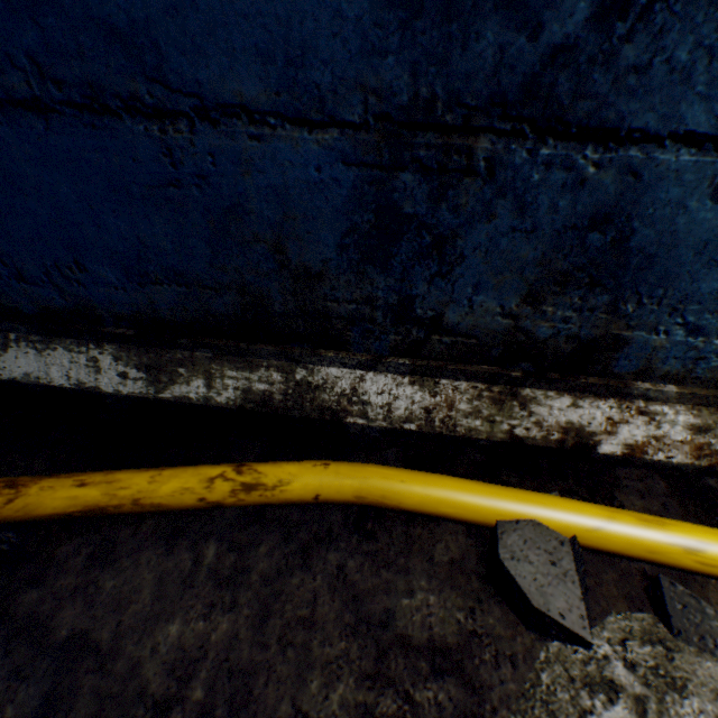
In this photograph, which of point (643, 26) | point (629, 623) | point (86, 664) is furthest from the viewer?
point (629, 623)

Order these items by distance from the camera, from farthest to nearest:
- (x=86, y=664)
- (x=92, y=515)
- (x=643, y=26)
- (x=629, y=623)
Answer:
(x=92, y=515) > (x=629, y=623) > (x=86, y=664) > (x=643, y=26)

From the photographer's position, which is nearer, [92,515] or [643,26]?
[643,26]

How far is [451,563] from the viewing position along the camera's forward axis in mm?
635

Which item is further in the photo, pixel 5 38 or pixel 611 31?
pixel 5 38

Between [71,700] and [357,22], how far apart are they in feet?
3.31

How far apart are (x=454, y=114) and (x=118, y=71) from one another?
54 centimetres

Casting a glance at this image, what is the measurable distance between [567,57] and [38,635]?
3.71 ft

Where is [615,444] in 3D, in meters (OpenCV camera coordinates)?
(0.57, 0.19, 0.79)

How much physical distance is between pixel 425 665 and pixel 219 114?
36.0 inches

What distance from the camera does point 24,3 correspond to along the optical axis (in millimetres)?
543

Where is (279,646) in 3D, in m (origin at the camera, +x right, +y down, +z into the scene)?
(-0.12, 0.43, 0.54)

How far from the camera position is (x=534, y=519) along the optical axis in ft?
2.12

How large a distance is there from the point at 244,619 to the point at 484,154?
2.71ft

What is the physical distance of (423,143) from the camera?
577 millimetres

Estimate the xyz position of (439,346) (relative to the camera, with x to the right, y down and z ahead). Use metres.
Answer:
(0.18, -0.03, 0.80)

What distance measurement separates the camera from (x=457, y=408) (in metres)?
0.83

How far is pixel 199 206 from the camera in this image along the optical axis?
69cm

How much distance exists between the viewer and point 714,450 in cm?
77

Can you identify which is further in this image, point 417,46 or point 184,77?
point 184,77

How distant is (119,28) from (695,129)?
2.85 ft

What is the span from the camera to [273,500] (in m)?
0.70

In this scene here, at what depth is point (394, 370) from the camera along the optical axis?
2.74 ft
